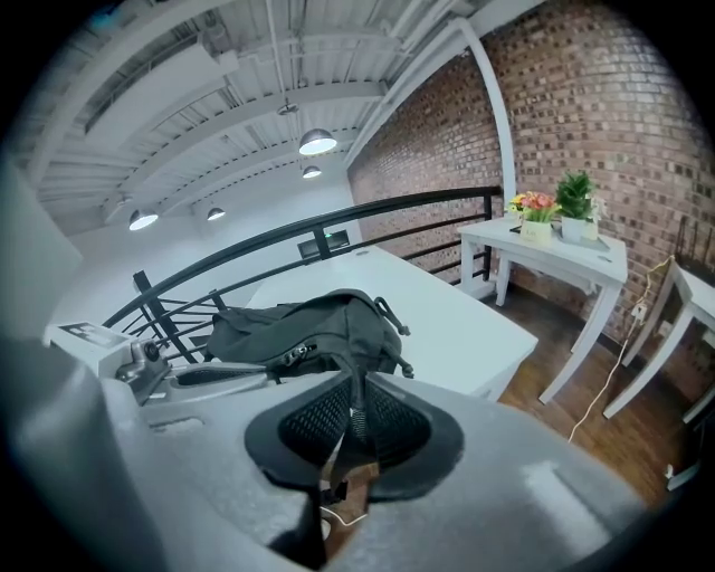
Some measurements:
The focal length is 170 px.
the spot at <484, 288> distance from the spot at <313, 208> (feet) = 18.5
closer to camera (the spot at <393, 244> vs the spot at <480, 298>) = spot at <480, 298>
lens-to-spot at <496, 296> distance (feet) = 4.4
the spot at <313, 208> depth (feet) = 17.9
depth at the spot at <234, 153> (feet) = 8.6
depth at the spot at <484, 288> (feet) = 4.6
